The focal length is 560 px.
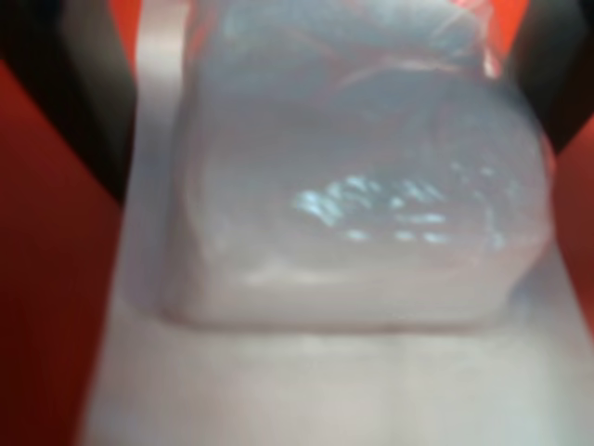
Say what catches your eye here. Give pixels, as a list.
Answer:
- white padded bandage packet [357,186]

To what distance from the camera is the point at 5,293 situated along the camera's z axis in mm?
85
